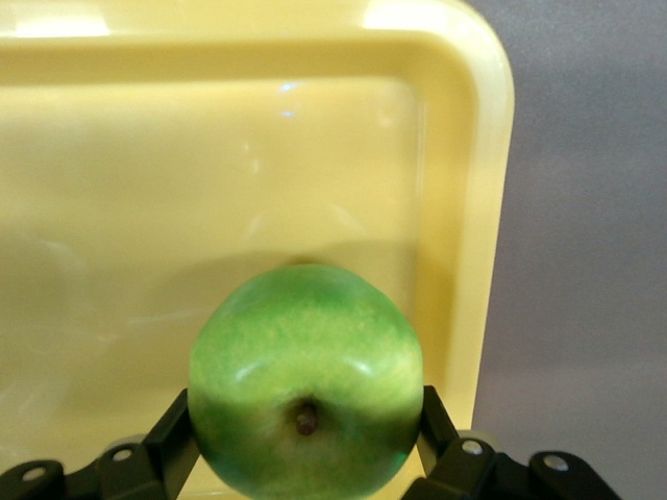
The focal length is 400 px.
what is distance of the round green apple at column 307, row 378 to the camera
11.7 cm
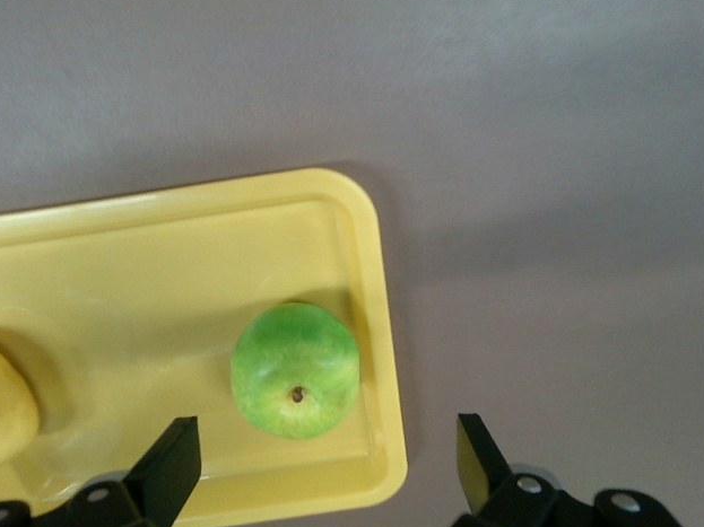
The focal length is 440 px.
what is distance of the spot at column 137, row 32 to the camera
24.4 cm
